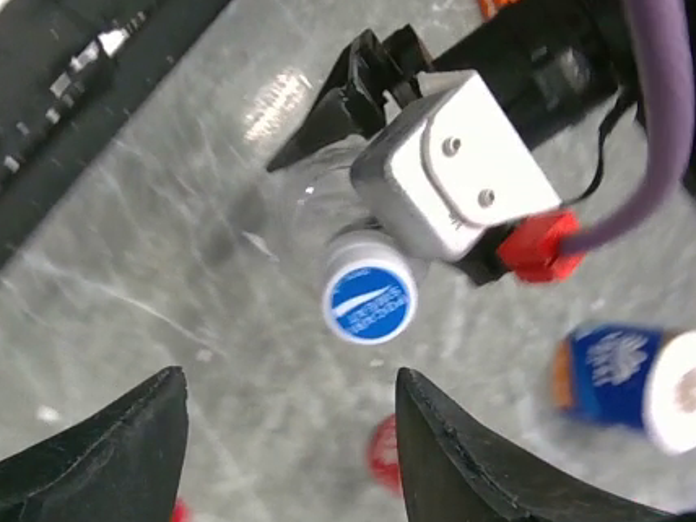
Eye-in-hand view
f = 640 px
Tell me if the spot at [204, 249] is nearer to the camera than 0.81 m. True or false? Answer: True
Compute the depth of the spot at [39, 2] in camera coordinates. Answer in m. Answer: Approximately 0.377 m.
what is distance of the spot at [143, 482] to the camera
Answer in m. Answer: That's 0.107 m.
